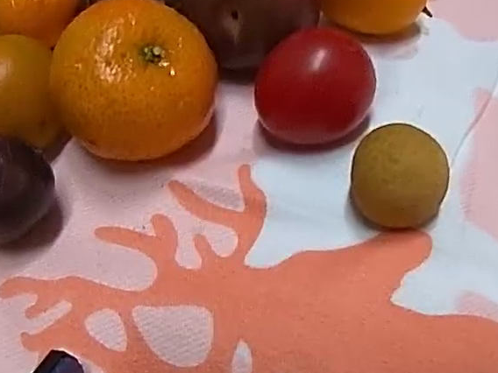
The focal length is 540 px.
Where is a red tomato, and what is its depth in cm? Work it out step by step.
Position in the image: (317, 81)
Opposite edges: (254, 85), (375, 85)
Apparent size = 375 - 254 = 121 px
Physical size ~ 3.0 cm
Depth = focal length * physical size / apparent size = 540 * 3.0 / 121 = 13.4 cm
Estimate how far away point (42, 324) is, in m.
0.115
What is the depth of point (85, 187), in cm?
13.9
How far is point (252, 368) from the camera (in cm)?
11.1
